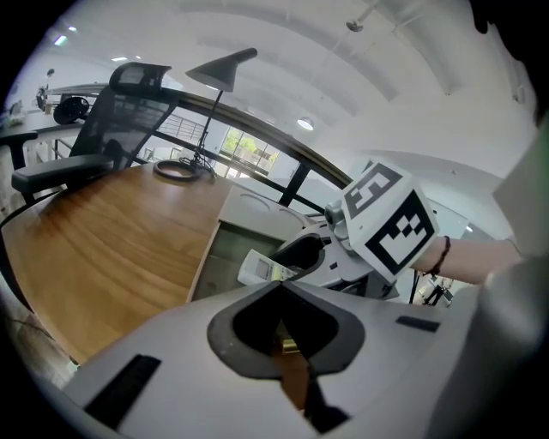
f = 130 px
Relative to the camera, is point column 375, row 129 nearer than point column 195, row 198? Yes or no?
No.
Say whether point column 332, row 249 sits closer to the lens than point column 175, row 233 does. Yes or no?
Yes.
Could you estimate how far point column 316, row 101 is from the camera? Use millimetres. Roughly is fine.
Approx. 3064mm.
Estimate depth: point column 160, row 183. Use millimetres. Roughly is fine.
Approx. 241mm.
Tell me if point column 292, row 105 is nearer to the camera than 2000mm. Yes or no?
No.
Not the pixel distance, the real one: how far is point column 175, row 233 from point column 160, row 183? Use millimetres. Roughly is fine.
Approx. 180mm.
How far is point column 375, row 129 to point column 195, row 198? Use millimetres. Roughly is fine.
Approx. 3482mm.
